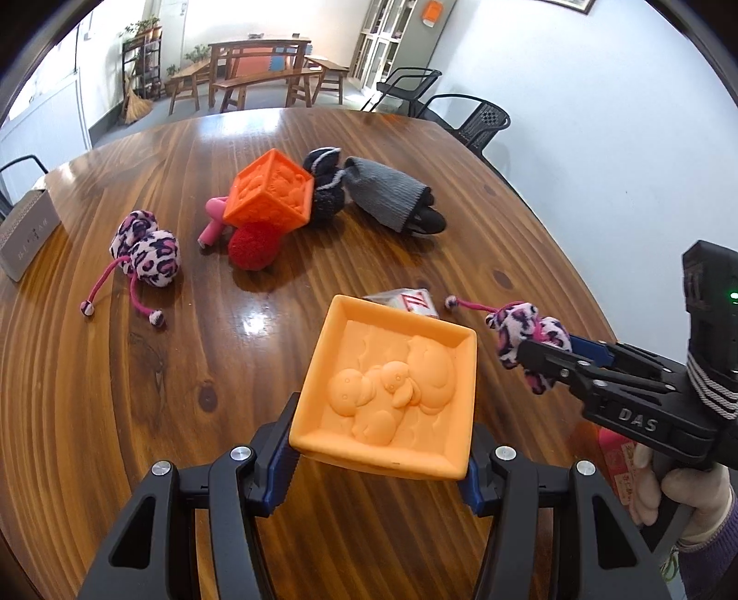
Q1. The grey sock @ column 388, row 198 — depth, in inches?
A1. The estimated depth of the grey sock @ column 388, row 198 from the camera is 9.9 inches.

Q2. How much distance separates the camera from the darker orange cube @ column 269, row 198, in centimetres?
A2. From the viewpoint of this photo, the darker orange cube @ column 269, row 198 is 17.9 centimetres away.

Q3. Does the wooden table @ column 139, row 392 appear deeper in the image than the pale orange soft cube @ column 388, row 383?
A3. Yes.

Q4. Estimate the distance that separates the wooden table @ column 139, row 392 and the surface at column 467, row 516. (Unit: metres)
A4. The surface at column 467, row 516 lies at a distance from the wooden table @ column 139, row 392 of about 0.248 metres.

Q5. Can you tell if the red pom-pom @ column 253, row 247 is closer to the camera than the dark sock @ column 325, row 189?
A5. Yes.

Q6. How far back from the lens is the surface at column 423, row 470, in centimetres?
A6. The camera sees the surface at column 423, row 470 at a depth of 6.8 centimetres.

